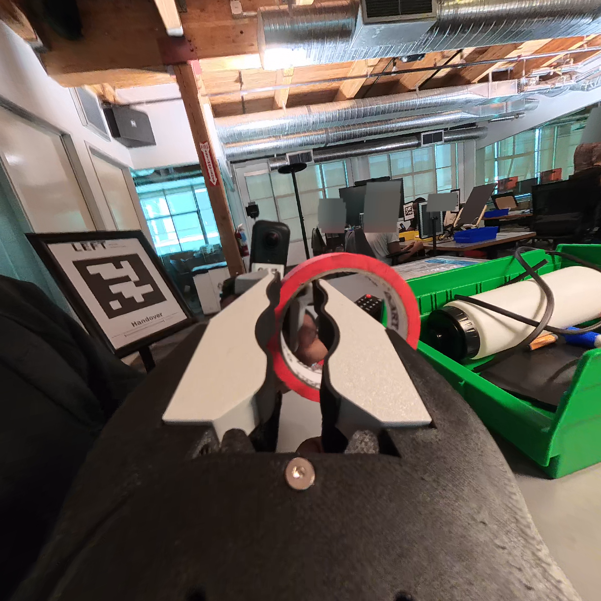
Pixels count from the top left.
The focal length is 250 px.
The actual distance between the white cylinder at (520, 312) and the framed marker sign at (114, 289) is close to 0.751 meters.
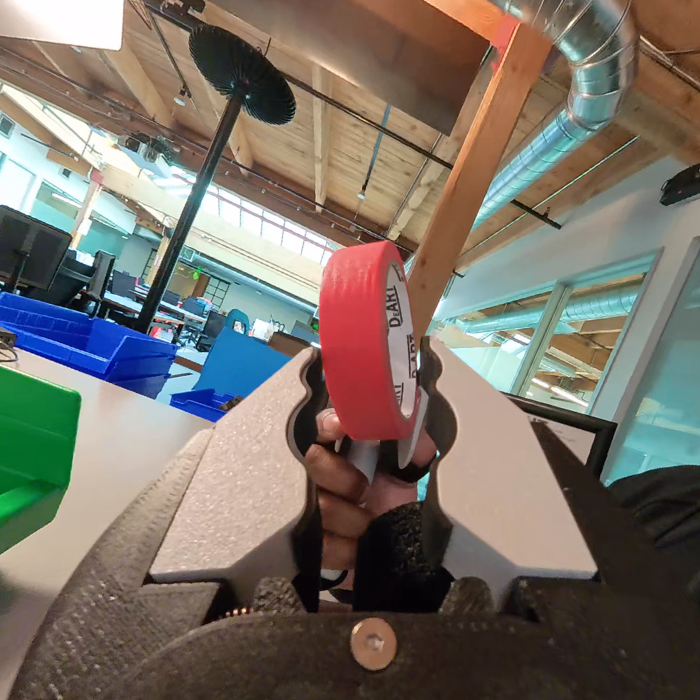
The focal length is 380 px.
The actual distance between the spot at (327, 130) and the table at (115, 423) is close to 4.518 meters.
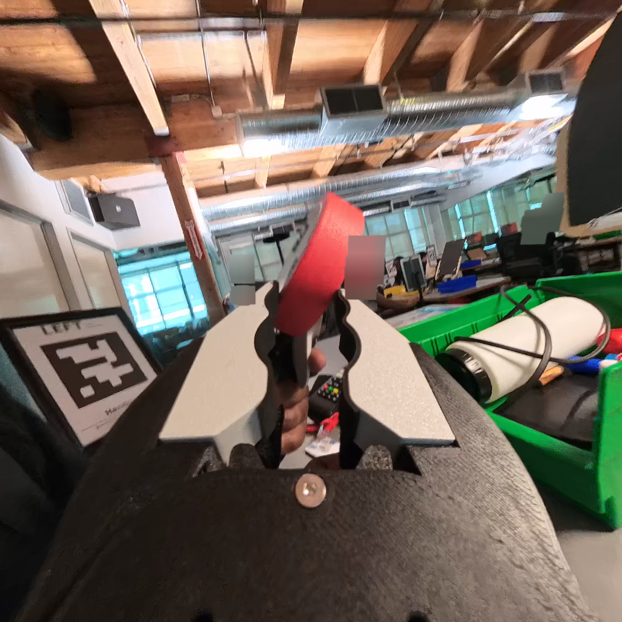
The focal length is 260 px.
The actual distance between the spot at (316, 52) and the spot at (389, 294) is close to 2.653 meters.
